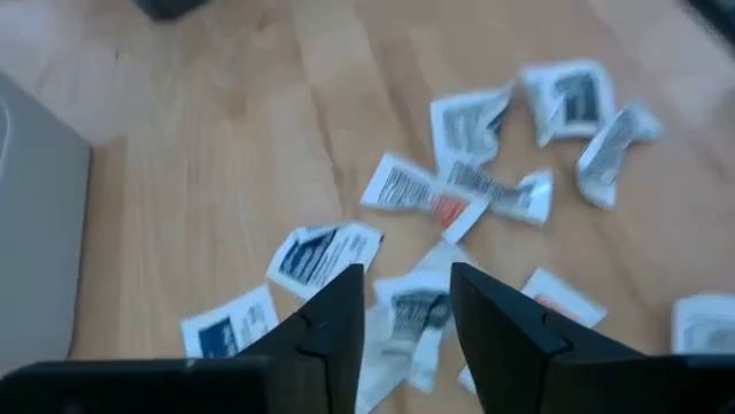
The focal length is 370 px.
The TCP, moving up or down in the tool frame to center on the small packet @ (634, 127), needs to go 0.03m up.
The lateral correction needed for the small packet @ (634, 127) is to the right.
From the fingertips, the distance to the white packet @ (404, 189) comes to 0.10m.
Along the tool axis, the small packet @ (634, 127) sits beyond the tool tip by 0.10m.
